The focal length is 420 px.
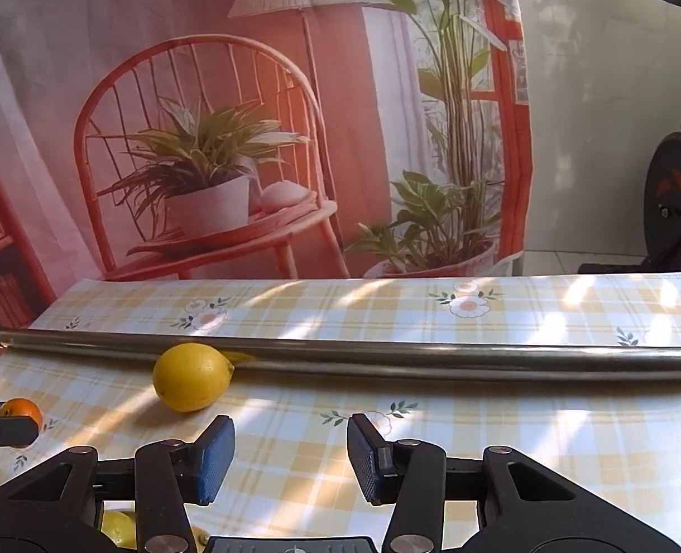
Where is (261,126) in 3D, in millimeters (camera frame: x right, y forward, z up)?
(-121, 634, 244)

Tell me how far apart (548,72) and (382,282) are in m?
1.044

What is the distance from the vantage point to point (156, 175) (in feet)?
1.969

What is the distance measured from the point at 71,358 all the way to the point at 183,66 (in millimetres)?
445

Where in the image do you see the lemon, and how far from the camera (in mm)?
[192,377], 291 mm

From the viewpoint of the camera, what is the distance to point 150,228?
0.637m

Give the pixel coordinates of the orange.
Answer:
(22, 410)

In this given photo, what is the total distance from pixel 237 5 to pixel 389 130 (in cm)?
34.5

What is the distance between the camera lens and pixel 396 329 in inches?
14.57

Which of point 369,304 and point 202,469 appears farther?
point 369,304

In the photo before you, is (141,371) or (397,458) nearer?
(397,458)

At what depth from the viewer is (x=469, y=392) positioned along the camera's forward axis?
291 mm

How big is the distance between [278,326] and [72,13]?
0.556m

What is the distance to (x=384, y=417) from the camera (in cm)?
28.4

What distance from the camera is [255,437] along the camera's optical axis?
283mm

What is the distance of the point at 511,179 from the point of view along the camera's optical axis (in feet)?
2.838

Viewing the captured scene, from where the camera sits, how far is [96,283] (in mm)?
579

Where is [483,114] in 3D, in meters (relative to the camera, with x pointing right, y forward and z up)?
(0.297, 0.774, 0.336)

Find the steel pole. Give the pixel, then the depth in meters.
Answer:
[421, 360], 0.297 meters

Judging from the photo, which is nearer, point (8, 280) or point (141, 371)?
point (141, 371)
